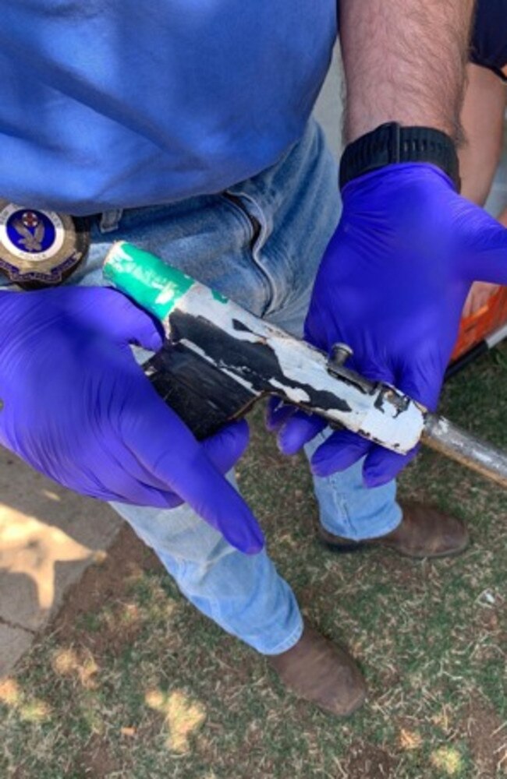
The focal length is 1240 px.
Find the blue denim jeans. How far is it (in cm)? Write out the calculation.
Position in the image: (278, 290)
Opposite edges: (247, 181), (255, 648)
Apparent size = √((255 - 247)² + (648 - 181)²) = 467 px
Real size ≈ 63.9 cm
Distance from the camera = focal length × real size / apparent size = 1240 × 63.9 / 467 = 169.7 cm
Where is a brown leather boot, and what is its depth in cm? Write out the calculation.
Position in the image: (412, 534)
Opposite edges: (321, 542), (466, 531)
Apparent size = √((466 - 321)² + (542 - 531)²) = 145 px
Real size ≈ 26.2 cm
Distance from the camera = focal length × real size / apparent size = 1240 × 26.2 / 145 = 224.1 cm
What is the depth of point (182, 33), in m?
1.33
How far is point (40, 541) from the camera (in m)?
2.43
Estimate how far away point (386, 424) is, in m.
1.42
